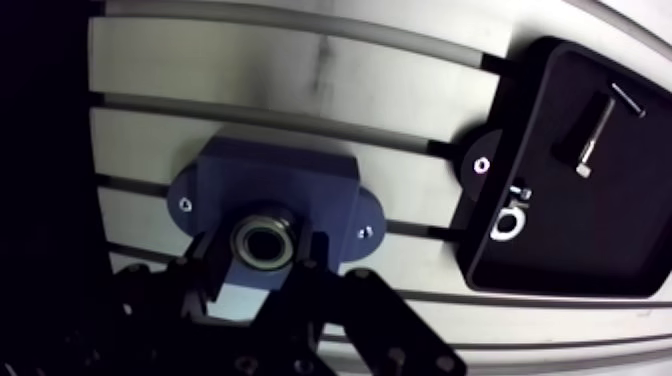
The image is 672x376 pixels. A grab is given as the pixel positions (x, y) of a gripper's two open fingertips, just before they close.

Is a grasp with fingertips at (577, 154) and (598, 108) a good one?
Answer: No

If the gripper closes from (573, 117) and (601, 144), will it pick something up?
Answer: Yes

